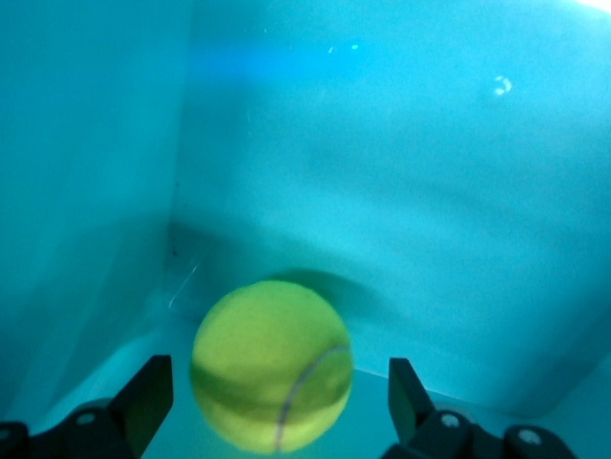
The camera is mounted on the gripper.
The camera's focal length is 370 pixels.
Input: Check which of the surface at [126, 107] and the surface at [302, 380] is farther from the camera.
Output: surface at [302, 380]
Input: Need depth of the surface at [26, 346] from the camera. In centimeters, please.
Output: 10.5
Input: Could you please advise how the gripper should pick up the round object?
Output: Please close the fingers gently on opposite sides of it, around its middle, so it doesn't roll away.
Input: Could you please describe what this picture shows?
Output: A yellow-green tennis ball sits inside a plain blue container, between the two black fingers of a gripper.
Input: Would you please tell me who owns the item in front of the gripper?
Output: Sorry, I can't tell from the photo.
